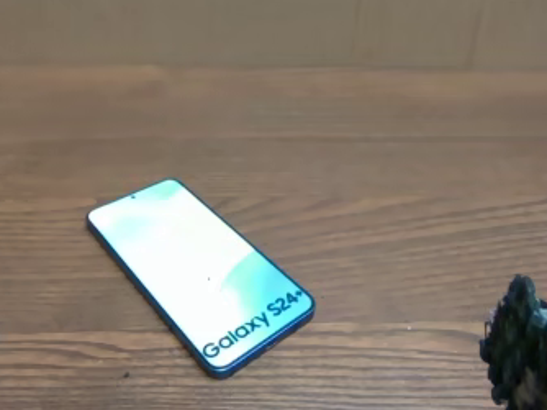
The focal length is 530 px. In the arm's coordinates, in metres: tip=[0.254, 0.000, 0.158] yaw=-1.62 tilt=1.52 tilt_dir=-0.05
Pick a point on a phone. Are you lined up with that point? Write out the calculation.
Phone: pixel (226, 299)
Where the gripper would land if lowered straight down: below the image
Error right in the image ≈ -0.005 m
Error up in the image ≈ 0.153 m
Image right, in the arm's axes = (cos(yaw), sin(yaw)) = (cos(-1.62), sin(-1.62)) = (-0.049, -0.999)
Image up, in the arm's axes = (-sin(yaw), cos(yaw)) = (0.999, -0.049)
Move = error right · image right + error up · image up = -0.005 · (-0.049, -0.999) + 0.153 · (0.999, -0.049) = (0.153, -0.003) m
Goal = tip + move = (0.254, 0.000) + (0.153, -0.003) = (0.407, -0.003) m
Distance to move = √(0.153² + (-0.003)²) = 0.153 m
Lined up (within 0.02 m)? 0.153 ≥ 0.02, so no
